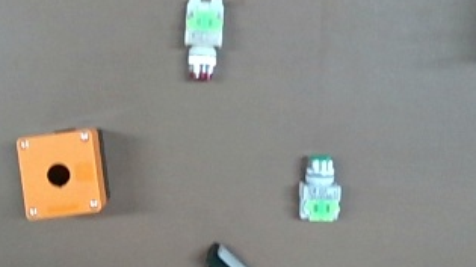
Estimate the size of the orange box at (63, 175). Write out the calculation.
Actual size ≈ 7.9 cm
Edges: (58, 132), (68, 216)
Apparent size = √((68 - 58)² + (216 - 132)²) = 85 px
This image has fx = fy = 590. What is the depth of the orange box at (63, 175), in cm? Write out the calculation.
Distance from the camera = focal length × actual size / apparent size = 590 × 7.9 / 85 = 54.8 cm
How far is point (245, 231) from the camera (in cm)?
60.7
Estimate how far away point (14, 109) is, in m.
0.606
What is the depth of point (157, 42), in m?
0.605
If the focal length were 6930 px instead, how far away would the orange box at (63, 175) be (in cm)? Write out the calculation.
Distance from the camera = focal length × actual size / apparent size = 6930 × 7.9 / 85 = 644.1 cm
